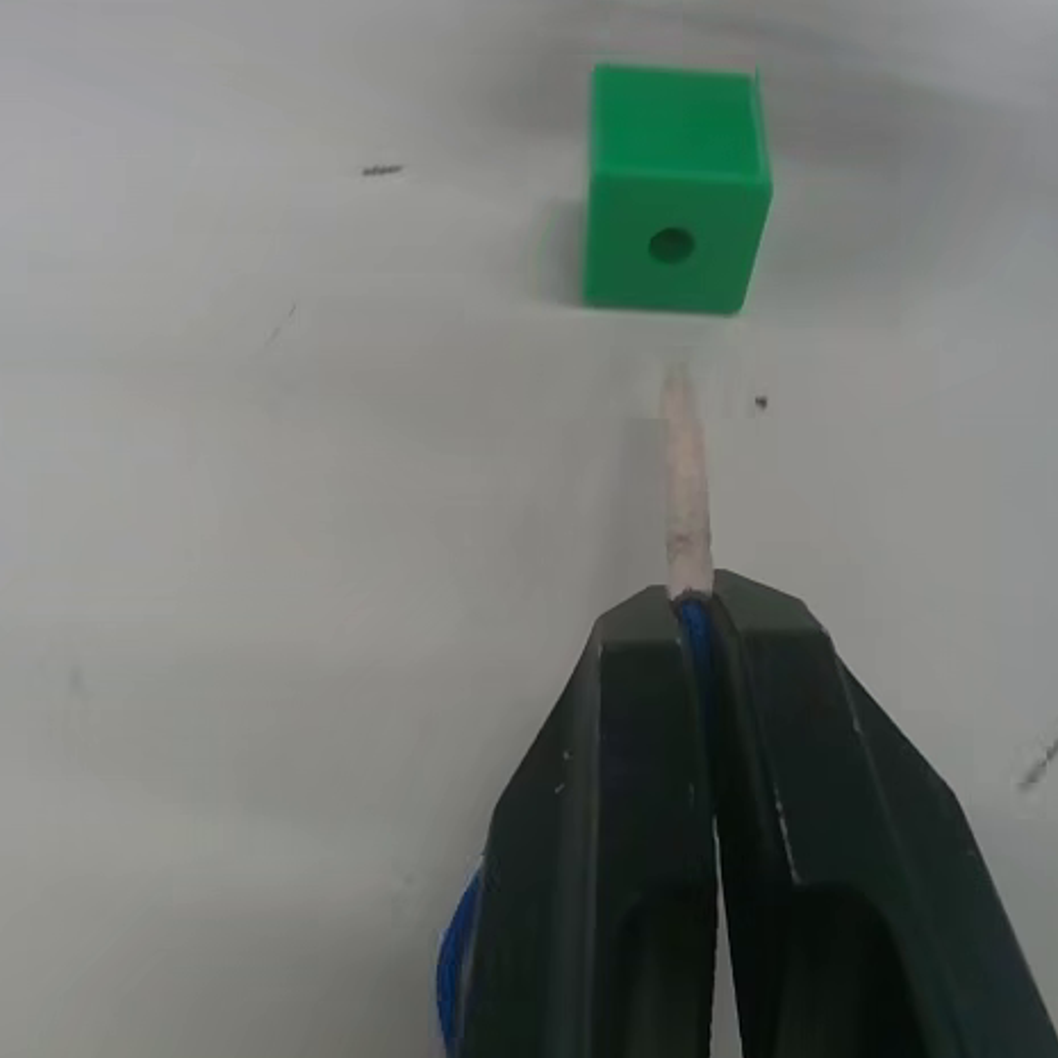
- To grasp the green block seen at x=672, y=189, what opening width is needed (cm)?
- Around 2.8 cm.
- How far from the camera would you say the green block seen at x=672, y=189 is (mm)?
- Around 136 mm.
